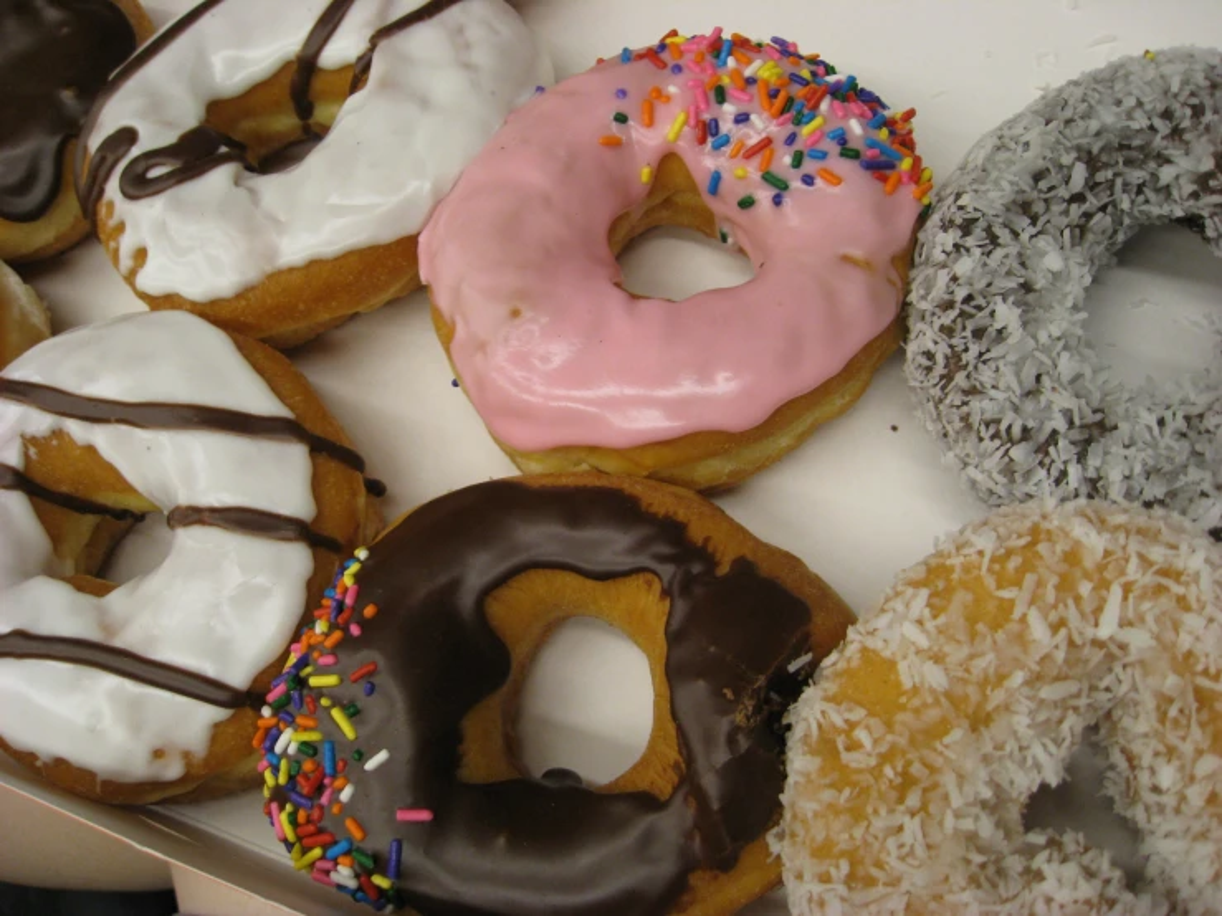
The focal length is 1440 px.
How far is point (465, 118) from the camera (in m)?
0.26
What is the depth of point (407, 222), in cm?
25.9
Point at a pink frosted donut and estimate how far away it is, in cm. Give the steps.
Location: (718, 184)
Edge pixels: (460, 377), (911, 134)
Size in the image = sqrt((911 - 460)^2 + (377 - 134)^2) = 512 px
Real size ≈ 8.7 cm
Distance from the camera = focal length * real size / size in the image = 1440 * 8.7 / 512 = 24.5 cm
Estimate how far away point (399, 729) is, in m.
0.22
